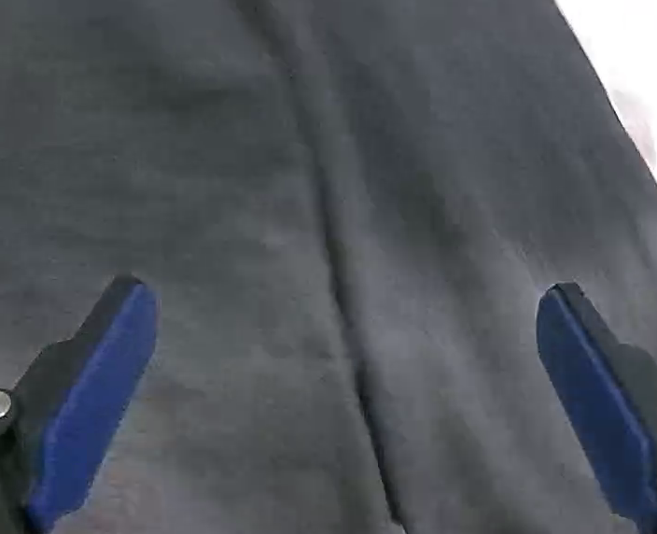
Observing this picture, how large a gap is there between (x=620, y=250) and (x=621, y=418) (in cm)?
24.7

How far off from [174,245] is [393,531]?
145 millimetres

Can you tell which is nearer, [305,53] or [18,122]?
[18,122]

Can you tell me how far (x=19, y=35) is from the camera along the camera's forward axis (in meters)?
0.231

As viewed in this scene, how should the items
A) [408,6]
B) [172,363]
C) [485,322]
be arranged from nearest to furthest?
[172,363] < [485,322] < [408,6]

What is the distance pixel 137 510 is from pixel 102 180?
135mm

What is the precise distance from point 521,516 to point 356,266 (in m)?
0.133

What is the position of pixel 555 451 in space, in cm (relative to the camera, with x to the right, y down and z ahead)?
(10.0, 8.8, 24.0)

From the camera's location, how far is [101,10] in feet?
0.815

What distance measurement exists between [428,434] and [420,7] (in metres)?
0.233

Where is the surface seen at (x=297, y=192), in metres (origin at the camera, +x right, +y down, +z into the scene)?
(-0.013, -0.032, 0.247)

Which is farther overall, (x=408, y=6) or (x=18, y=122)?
(x=408, y=6)

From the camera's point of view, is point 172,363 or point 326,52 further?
point 326,52

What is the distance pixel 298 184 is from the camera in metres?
0.248

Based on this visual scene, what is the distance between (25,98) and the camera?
0.743 feet

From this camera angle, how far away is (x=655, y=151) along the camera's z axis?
348 millimetres

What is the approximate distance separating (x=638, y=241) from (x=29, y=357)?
1.025 feet

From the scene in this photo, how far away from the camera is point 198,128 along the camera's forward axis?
0.810 feet

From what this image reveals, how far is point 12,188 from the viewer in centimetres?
21.7

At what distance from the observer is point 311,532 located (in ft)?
0.680

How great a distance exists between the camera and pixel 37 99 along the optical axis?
0.229 meters

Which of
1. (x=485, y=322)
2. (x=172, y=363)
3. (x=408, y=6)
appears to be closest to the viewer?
(x=172, y=363)

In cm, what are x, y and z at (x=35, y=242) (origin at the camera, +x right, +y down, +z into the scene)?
(-12.0, -0.5, 21.6)
